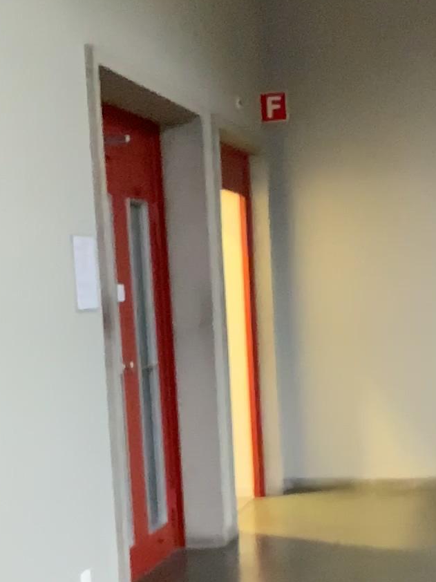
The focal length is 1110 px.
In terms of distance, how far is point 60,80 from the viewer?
14.5ft

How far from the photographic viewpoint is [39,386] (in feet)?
13.5

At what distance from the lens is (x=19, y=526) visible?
3.84m

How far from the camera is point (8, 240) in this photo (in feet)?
12.7

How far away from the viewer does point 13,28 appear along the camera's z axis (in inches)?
157
